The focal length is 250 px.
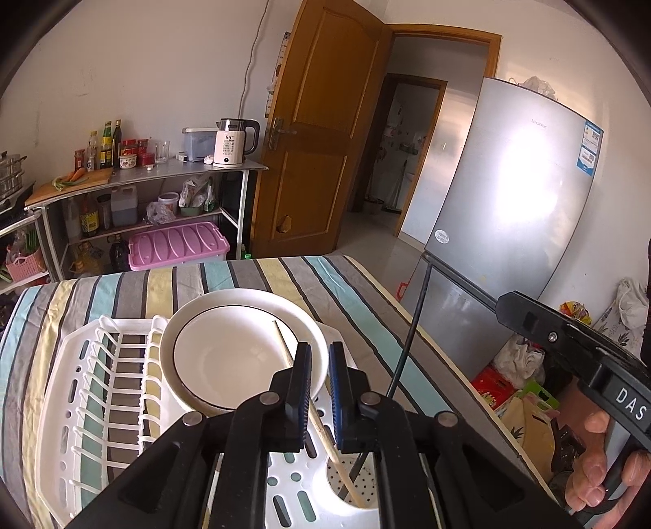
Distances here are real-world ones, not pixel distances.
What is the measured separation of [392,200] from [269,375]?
12.533 feet

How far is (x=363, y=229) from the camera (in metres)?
2.813

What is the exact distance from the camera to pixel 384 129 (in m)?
2.905

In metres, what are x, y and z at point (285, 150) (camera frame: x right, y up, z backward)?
(-0.210, 0.748, -1.242)

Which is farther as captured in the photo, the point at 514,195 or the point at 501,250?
the point at 501,250

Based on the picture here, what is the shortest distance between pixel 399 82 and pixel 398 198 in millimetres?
1789

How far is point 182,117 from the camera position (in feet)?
3.303

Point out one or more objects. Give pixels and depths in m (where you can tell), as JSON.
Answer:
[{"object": "wooden chopstick", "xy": [327, 438]}, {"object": "white bowl", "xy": [244, 349], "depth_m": 0.239}, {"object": "striped cloth", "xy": [366, 292], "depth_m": 0.466}, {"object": "white drying rack", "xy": [61, 366]}]

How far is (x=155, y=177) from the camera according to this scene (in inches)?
31.15

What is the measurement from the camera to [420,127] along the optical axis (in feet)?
9.059

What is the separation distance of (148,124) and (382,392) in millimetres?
1549

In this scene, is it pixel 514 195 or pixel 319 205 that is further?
pixel 319 205

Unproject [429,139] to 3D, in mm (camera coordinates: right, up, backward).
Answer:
(1172, 1605, -2247)

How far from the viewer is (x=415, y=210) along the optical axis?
270.9 centimetres

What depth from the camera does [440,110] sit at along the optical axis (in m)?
1.992

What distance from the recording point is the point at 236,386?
208 mm

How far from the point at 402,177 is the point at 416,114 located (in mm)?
1065

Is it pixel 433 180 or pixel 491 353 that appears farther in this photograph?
pixel 433 180
